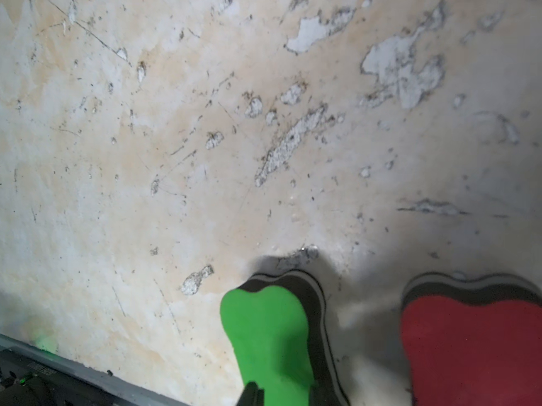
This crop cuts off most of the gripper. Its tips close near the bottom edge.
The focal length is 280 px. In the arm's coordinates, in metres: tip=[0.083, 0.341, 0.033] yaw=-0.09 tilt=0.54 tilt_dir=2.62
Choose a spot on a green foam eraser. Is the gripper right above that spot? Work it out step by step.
Green foam eraser: pixel (267, 340)
Where the gripper would land: (285, 386)
Offset right in the picture ≈ -0.008 m
Offset up in the picture ≈ 0.014 m
Picture right, in the arm's axes = (cos(yaw), sin(yaw)) = (cos(-0.09), sin(-0.09)) = (0.996, -0.090)
Picture up, in the arm's axes = (-sin(yaw), cos(yaw)) = (0.090, 0.996)
Move = offset right * picture right + offset up * picture up = -0.008 * (0.996, -0.090) + 0.014 * (0.090, 0.996) = (-0.007, 0.015) m
New position = tip + move = (0.083, 0.341) + (-0.007, 0.015) = (0.076, 0.356) m
Distance to move = sqrt((-0.007)^2 + 0.015^2) = 0.017 m
Lined up (within 0.02 m)? 0.017 < 0.02, so yes
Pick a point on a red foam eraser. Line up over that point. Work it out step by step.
Red foam eraser: pixel (482, 374)
Where the gripper would land: (285, 386)
Offset right in the picture ≈ 0.055 m
Offset up in the picture ≈ 0.022 m
Picture right, in the arm's axes = (cos(yaw), sin(yaw)) = (cos(-0.09), sin(-0.09)) = (0.996, -0.090)
Picture up, in the arm's axes = (-sin(yaw), cos(yaw)) = (0.090, 0.996)
Move = offset right * picture right + offset up * picture up = 0.055 * (0.996, -0.090) + 0.022 * (0.090, 0.996) = (0.057, 0.017) m
New position = tip + move = (0.083, 0.341) + (0.057, 0.017) = (0.140, 0.358) m
Distance to move = sqrt(0.057^2 + 0.017^2) = 0.059 m
Lined up already (within 0.02 m)? 0.059 >= 0.02, so no
